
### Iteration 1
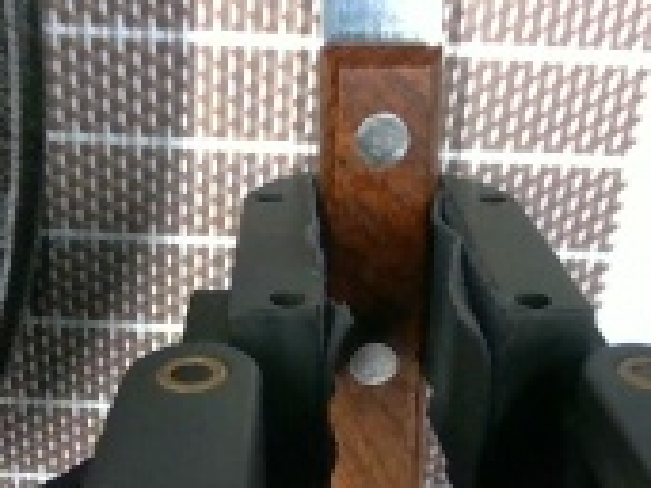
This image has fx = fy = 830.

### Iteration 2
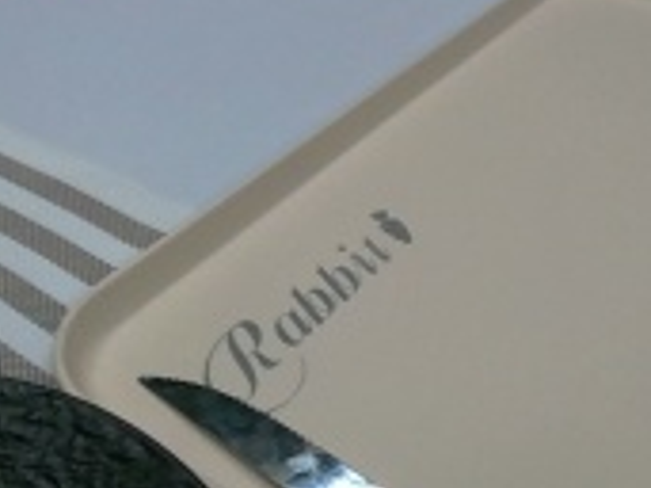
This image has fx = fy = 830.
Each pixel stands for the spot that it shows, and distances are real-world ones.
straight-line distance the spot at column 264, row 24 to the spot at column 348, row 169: 14.8 cm.
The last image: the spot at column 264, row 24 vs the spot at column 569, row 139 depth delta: 9.7 cm.
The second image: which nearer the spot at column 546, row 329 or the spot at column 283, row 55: The spot at column 546, row 329.
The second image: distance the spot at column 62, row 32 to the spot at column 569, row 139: 26.2 cm.
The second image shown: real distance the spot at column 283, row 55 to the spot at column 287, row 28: 3.1 cm.
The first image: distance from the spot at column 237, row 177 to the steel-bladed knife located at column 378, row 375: 3.6 cm.
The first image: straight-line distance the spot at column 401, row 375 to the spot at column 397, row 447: 1.1 cm.
